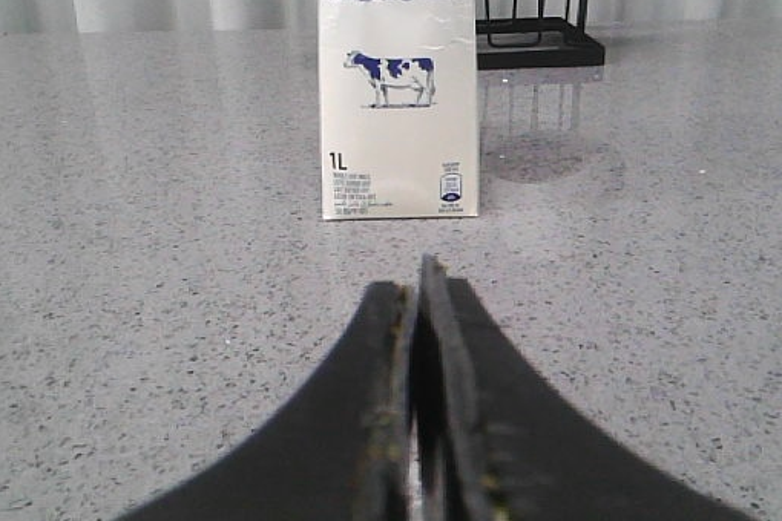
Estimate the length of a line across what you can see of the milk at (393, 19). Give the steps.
Physical span ≈ 6.6 cm
Edge pixels: (318, 21), (474, 18)
Apparent span = √((474 - 318)² + (21 - 18)²) = 156 px
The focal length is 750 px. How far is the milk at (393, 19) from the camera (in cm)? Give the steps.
Depth = focal length × physical span / apparent span = 750 × 6.6 / 156 = 31.7 cm
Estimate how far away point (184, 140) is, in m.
0.467
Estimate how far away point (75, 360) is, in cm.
26.3
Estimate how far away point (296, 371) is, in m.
0.255
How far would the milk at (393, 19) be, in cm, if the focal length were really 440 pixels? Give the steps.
Depth = focal length × physical span / apparent span = 440 × 6.6 / 156 = 18.6 cm
